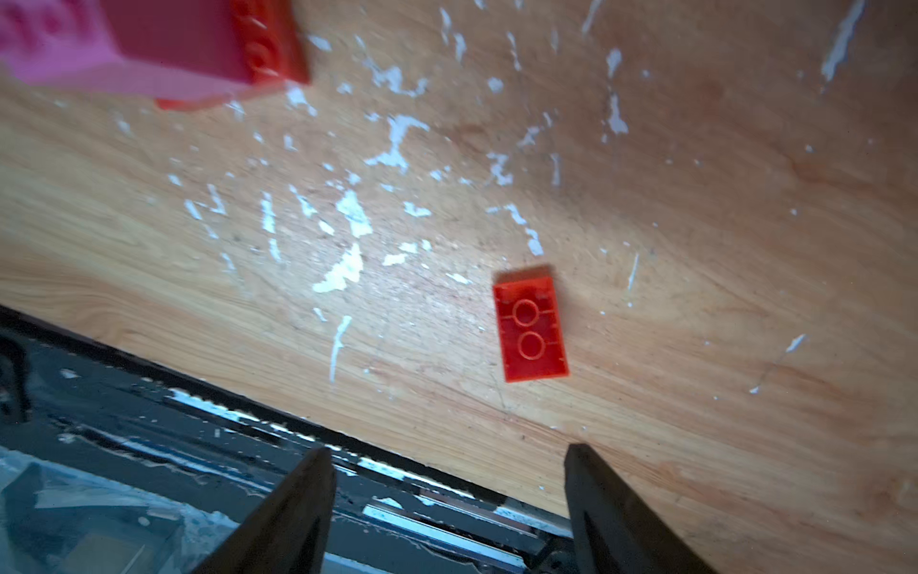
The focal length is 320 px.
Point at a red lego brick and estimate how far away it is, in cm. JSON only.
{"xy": [524, 300], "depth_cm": 17.2}
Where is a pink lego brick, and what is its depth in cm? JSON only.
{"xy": [160, 49], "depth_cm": 9.5}
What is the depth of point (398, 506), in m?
0.258
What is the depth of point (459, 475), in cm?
23.9
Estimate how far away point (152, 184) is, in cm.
17.6
